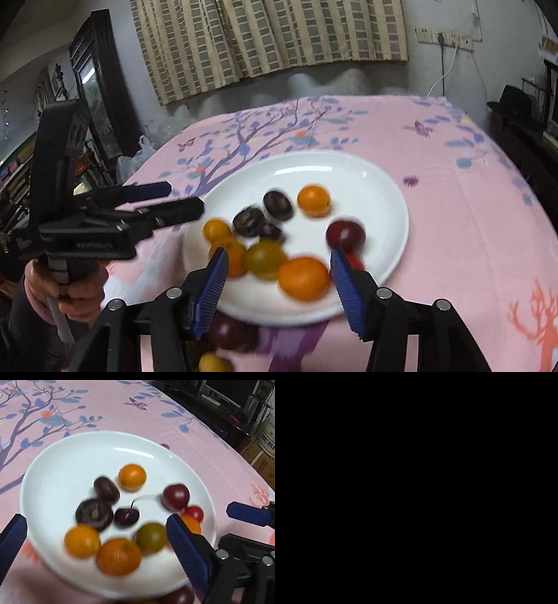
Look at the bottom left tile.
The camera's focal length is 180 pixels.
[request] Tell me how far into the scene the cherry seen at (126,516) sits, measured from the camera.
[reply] 0.205 metres
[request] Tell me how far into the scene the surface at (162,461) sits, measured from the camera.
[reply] 0.312 metres
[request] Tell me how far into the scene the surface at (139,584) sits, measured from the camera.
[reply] 0.173 metres
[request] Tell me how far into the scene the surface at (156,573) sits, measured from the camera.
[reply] 0.193 metres
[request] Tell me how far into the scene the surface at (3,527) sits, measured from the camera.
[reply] 0.169 metres
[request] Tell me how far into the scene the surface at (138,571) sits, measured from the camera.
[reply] 0.190 metres
